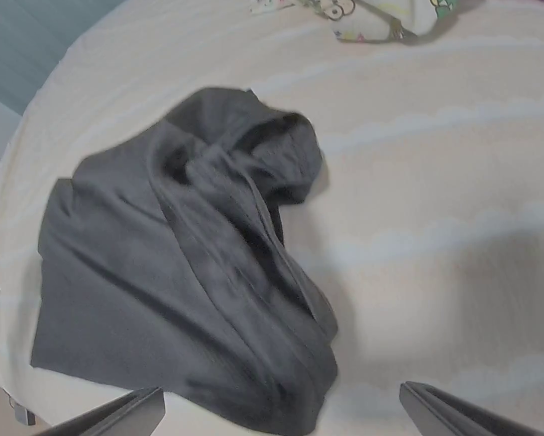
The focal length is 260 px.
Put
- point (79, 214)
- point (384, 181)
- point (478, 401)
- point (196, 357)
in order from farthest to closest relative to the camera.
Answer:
1. point (79, 214)
2. point (384, 181)
3. point (196, 357)
4. point (478, 401)

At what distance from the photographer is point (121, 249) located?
177 millimetres

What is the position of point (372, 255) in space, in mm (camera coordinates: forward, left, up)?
(133, -54, -19)

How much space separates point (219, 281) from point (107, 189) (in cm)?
14.2

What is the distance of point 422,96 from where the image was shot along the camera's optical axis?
16.3 centimetres

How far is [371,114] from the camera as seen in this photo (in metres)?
0.171

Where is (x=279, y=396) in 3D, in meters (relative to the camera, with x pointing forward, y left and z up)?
(0.108, -0.004, -0.086)

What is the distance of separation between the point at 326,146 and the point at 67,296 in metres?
0.252

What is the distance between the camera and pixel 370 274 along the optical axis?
0.423ft

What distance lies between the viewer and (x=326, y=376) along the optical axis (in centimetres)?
10.8

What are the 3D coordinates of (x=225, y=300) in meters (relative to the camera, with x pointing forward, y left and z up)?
(0.127, 0.024, -0.042)

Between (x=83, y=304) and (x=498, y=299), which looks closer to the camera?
(x=498, y=299)

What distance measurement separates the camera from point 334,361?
11.2 cm

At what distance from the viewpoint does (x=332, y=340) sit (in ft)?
0.396

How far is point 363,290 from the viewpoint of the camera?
0.417 ft

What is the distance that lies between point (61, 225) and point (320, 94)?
267mm

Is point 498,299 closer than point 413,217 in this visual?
Yes

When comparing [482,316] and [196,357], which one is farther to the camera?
[196,357]

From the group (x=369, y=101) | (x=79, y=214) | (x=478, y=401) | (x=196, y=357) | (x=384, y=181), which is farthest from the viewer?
(x=79, y=214)

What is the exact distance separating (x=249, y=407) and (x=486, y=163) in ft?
0.635

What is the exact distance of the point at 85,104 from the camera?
41.7cm

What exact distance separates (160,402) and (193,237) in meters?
0.089

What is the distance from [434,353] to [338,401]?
53 mm
